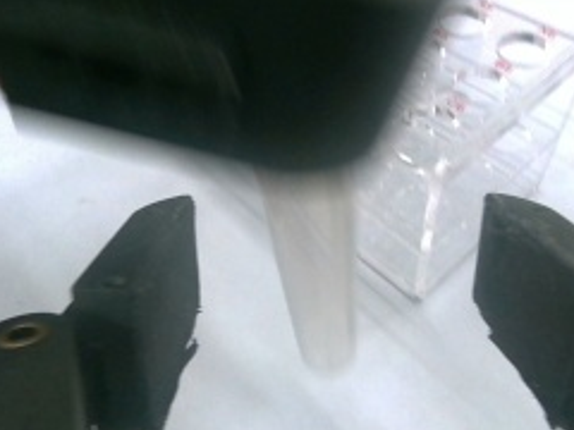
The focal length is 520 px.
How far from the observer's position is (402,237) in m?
0.197

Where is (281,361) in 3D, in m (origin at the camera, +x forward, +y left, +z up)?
(0.188, 0.002, -0.054)

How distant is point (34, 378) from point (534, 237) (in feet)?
0.249

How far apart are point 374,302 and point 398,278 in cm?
1.4

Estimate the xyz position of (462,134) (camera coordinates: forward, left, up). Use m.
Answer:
(0.150, -0.051, 0.023)

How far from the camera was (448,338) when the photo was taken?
7.33 inches

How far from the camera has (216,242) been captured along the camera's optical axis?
224 mm

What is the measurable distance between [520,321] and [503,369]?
4.04 inches

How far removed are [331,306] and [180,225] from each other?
115 mm

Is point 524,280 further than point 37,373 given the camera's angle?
Yes

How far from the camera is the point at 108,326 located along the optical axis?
7.1 centimetres

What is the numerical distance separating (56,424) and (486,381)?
0.514ft

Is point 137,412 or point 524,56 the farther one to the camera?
point 524,56

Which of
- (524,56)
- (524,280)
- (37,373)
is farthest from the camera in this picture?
(524,56)

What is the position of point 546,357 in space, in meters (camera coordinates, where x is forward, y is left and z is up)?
(0.081, -0.042, -0.023)

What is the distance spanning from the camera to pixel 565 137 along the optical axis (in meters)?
0.237

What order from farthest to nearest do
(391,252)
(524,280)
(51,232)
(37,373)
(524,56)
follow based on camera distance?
(51,232), (391,252), (524,56), (524,280), (37,373)

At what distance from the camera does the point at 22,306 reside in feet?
0.706

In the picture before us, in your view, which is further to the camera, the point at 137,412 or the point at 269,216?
the point at 269,216

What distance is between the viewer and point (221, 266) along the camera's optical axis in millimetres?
216

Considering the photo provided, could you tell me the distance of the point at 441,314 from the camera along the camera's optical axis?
7.57 inches

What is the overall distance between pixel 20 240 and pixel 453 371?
19.3 cm

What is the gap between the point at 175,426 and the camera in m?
0.178
